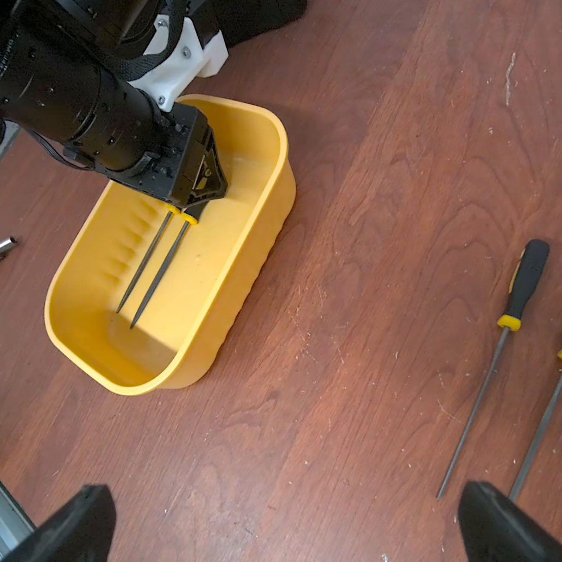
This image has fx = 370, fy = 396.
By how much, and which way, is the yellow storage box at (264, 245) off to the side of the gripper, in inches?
0.9 inches to the left
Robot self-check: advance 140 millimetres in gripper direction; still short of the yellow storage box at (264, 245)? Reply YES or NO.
YES
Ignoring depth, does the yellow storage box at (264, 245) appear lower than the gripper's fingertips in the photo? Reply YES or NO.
NO
